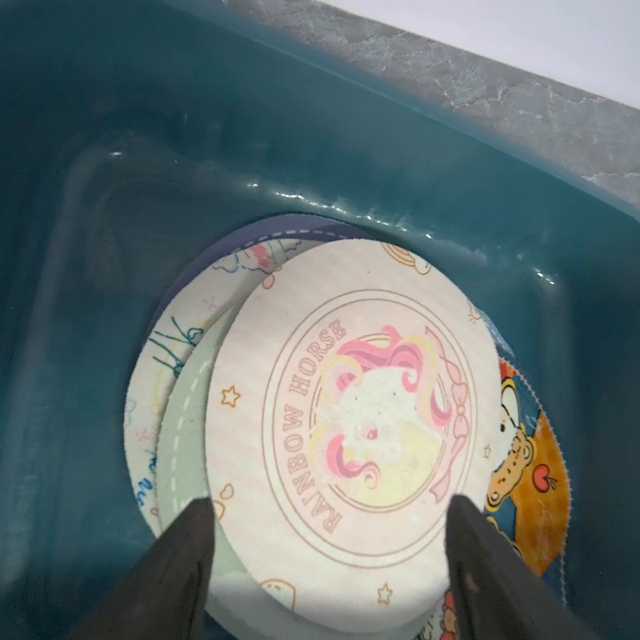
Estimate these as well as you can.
**Question:** In gripper-forward terms, how far away is the pink horse coaster at (360,414) from the tips, in mm? Reply in plain English.
**Answer:** Close to 76 mm.

**Question:** Looking down from my wrist, is the pink horse coaster at (360,414) off to my left?
**Answer:** no

